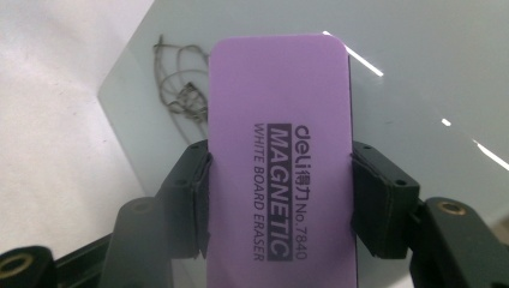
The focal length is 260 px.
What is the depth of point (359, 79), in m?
0.112
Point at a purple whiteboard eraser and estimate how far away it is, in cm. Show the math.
Position in the image: (281, 243)
Opposite edges: (213, 161), (349, 161)
Span in pixels = 349 - 213 = 136 px
Actual span ≈ 4.0 cm
Depth = focal length * actual span / span in pixels = 260 * 4.0 / 136 = 7.6 cm
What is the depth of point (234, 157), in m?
0.077
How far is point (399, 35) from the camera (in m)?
0.106
